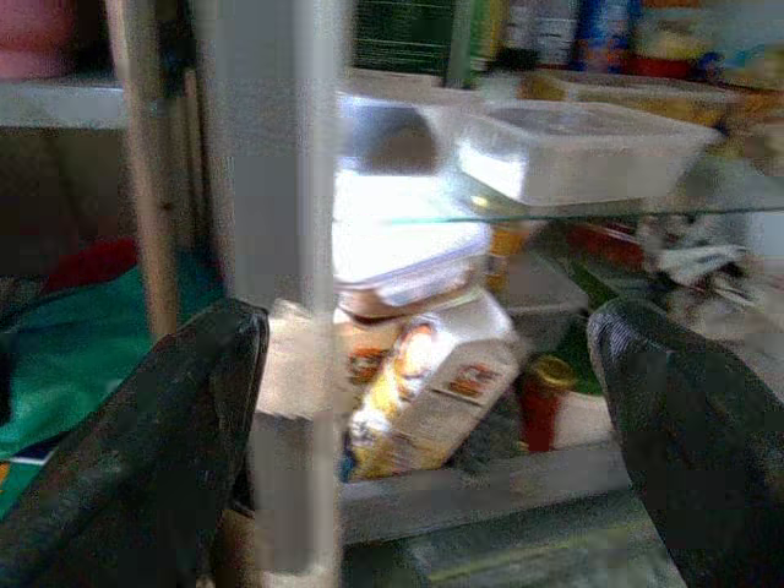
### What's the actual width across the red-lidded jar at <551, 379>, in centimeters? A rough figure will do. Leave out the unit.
4

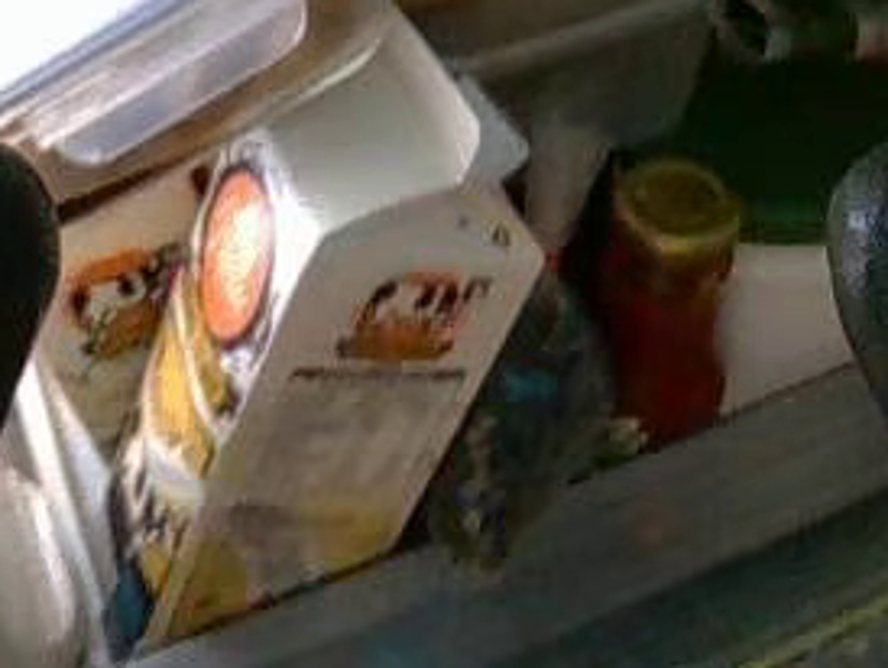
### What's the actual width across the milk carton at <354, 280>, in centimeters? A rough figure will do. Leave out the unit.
9

